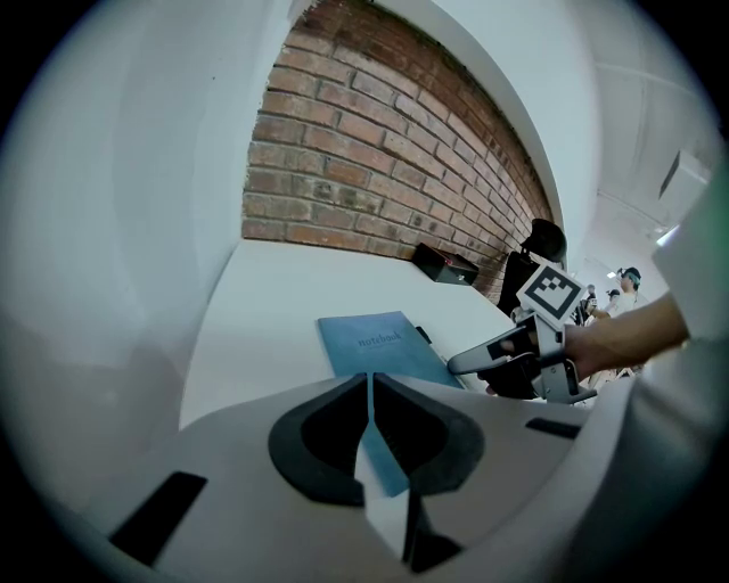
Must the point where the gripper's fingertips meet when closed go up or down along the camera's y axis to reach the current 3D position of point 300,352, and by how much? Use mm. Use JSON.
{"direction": "down", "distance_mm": 20}

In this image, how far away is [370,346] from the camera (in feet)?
0.72

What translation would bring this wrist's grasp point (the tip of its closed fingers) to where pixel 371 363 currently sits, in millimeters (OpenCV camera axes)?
(-2, 36, 88)

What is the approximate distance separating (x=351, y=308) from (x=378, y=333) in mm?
71

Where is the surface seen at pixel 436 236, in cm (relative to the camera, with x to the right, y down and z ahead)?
(26.8, -20.7, 62.2)

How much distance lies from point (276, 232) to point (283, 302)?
0.25 meters

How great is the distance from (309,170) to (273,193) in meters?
0.10

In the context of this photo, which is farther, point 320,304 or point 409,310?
point 409,310

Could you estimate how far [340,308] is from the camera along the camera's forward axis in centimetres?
28.2

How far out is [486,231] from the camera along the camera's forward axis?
0.73 m

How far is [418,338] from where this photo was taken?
263 millimetres

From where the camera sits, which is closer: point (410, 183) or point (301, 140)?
point (301, 140)

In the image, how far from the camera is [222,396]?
0.12 m

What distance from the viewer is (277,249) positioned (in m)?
0.38

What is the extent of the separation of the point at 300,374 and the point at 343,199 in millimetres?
415

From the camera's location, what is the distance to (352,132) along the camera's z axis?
1.072 feet

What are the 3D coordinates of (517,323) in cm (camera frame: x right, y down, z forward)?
(18.2, 4.1, 16.8)

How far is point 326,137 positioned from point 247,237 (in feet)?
1.01

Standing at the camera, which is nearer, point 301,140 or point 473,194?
point 301,140

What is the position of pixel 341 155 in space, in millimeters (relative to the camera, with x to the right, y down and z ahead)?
(-63, -326, 352)

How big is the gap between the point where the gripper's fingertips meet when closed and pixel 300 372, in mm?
105

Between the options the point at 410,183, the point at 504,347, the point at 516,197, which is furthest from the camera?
the point at 516,197

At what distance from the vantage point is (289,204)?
375 mm

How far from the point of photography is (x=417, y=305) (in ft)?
1.21

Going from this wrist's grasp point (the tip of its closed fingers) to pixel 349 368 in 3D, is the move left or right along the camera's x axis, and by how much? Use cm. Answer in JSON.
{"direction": "left", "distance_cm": 2.8}

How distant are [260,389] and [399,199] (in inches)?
21.29

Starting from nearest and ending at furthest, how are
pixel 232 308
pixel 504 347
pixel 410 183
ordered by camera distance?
pixel 504 347 → pixel 232 308 → pixel 410 183
